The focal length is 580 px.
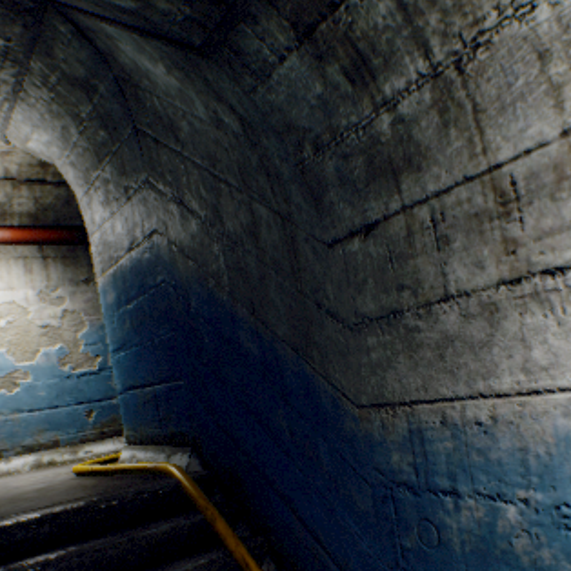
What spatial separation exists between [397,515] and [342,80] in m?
1.58

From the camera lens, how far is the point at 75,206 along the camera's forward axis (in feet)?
22.7

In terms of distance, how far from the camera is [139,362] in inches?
176

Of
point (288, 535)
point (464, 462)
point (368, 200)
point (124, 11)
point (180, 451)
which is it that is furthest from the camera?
point (180, 451)

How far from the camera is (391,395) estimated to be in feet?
7.08

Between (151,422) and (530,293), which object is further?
(151,422)

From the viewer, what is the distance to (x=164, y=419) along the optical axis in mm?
4138

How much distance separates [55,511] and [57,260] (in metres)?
4.35

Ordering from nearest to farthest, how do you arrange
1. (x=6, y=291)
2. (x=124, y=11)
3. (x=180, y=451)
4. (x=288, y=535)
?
(x=124, y=11) → (x=288, y=535) → (x=180, y=451) → (x=6, y=291)

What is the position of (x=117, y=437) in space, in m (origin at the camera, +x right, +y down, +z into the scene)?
(-1.95, 1.81, 6.73)

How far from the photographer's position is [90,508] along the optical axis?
10.1 feet

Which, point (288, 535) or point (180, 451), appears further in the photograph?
point (180, 451)

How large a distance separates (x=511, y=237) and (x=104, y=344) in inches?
235

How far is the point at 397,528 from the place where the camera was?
7.03 feet

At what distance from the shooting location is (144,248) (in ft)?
13.7

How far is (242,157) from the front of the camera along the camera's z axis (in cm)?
288

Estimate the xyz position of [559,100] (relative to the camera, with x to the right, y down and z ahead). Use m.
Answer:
(0.71, -0.46, 1.57)

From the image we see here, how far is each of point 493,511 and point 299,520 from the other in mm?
1234

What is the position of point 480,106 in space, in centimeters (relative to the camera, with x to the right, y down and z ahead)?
(56, -49, 176)

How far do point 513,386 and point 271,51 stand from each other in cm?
139

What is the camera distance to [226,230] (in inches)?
125

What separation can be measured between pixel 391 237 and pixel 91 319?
5.51 metres
